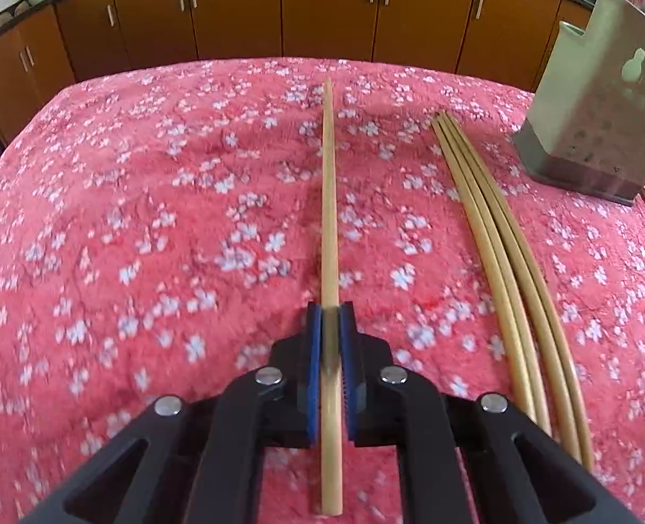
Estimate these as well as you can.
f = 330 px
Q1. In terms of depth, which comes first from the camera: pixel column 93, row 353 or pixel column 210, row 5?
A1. Pixel column 93, row 353.

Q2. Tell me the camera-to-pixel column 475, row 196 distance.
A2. 163 mm.

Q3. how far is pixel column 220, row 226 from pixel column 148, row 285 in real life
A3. 45 mm.

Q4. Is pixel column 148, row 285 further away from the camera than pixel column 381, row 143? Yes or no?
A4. No.

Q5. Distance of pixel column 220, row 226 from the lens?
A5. 150 mm.

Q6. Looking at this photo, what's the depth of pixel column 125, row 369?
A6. 110 mm.

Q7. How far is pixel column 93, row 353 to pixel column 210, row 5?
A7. 1346 mm.

